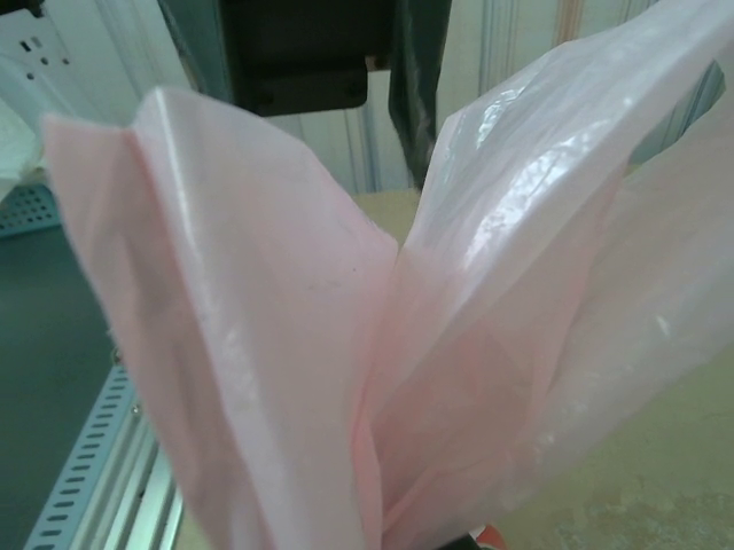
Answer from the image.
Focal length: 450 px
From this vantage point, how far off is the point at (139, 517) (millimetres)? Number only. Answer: 382
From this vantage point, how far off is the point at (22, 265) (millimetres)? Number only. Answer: 696
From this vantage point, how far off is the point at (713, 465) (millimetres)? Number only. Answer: 358
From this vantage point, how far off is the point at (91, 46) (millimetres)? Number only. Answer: 646
